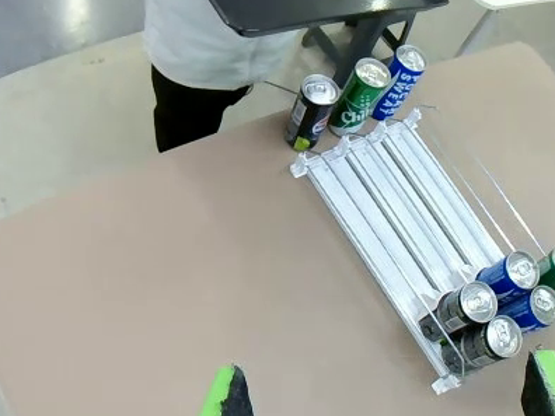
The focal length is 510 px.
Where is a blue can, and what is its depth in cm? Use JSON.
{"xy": [512, 278], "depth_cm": 59.7}
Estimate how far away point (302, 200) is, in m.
0.707
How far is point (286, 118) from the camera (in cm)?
75.4
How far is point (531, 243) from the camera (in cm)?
82.4
